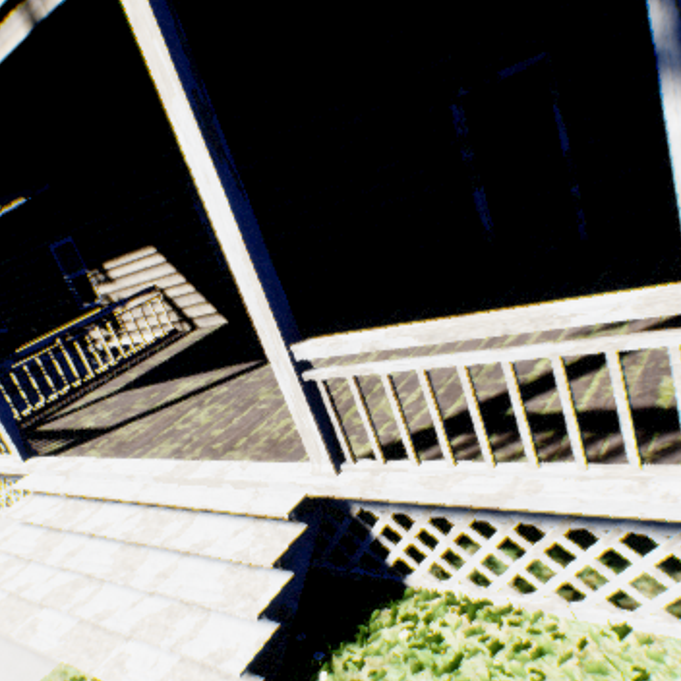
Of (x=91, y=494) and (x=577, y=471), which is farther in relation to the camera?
(x=91, y=494)

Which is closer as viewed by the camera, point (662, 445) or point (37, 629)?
point (662, 445)

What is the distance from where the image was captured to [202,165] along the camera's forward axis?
12.6 ft

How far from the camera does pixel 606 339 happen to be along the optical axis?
309cm

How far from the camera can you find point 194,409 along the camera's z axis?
24.0 feet

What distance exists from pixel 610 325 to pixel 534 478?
2.42 m

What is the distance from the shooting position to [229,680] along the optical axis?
402 centimetres

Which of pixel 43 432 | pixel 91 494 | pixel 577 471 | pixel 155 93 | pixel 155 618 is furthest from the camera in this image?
pixel 43 432

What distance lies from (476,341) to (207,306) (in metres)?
6.92

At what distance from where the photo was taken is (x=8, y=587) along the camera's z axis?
591cm

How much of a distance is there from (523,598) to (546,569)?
39cm

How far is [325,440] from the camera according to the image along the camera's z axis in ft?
14.3

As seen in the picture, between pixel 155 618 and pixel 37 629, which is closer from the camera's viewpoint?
pixel 155 618

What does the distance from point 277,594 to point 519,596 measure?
163cm

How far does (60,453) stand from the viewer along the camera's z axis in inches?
296

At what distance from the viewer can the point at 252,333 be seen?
10.1 meters

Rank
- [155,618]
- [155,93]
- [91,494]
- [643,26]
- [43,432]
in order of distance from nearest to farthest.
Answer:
[155,618] → [91,494] → [643,26] → [155,93] → [43,432]

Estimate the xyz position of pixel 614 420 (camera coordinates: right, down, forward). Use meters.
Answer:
(1.72, 0.54, 4.05)

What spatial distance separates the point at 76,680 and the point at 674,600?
4.49 metres

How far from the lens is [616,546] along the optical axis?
3.53 metres

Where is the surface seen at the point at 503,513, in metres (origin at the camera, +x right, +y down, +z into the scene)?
(1.01, 1.10, 3.86)

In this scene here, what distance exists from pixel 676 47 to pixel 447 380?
343 centimetres

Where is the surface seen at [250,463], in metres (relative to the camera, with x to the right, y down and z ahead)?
(-0.77, 1.05, 5.08)
